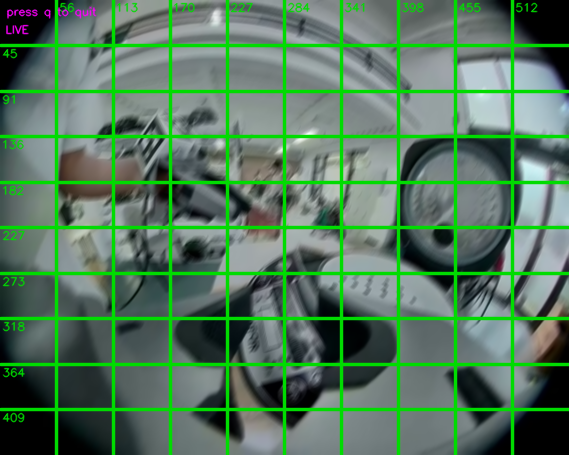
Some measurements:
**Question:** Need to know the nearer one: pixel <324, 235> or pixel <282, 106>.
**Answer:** Pixel <282, 106>.

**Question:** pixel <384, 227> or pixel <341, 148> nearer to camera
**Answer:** Pixel <384, 227>.

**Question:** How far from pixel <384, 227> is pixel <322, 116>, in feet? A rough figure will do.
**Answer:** 10ft.

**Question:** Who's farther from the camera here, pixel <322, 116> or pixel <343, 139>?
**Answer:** Pixel <343, 139>.

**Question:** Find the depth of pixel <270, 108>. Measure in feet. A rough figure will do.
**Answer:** 8ft.

